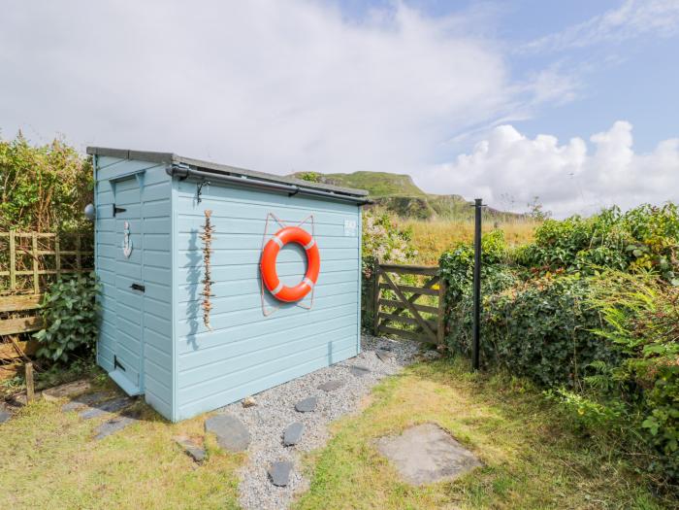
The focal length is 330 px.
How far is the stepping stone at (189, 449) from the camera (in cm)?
258.2
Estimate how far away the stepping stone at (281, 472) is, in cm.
235.0
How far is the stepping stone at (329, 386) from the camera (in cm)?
377.0
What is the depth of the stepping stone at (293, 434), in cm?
282.6
